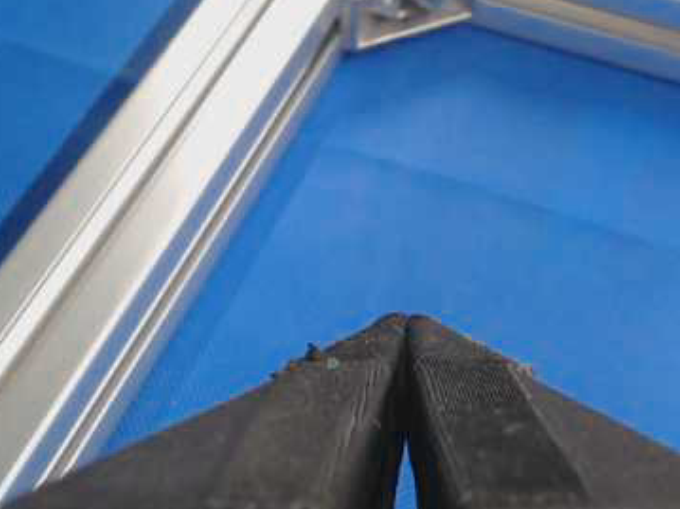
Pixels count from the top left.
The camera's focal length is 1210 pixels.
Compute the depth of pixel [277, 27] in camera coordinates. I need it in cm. 30 centimeters
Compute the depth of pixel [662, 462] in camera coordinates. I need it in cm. 8 centimeters
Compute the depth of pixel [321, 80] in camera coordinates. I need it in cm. 32 centimeters
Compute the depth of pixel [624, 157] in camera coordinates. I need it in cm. 31 centimeters
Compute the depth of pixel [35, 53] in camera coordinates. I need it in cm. 33 centimeters
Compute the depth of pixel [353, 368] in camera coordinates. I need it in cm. 13 centimeters
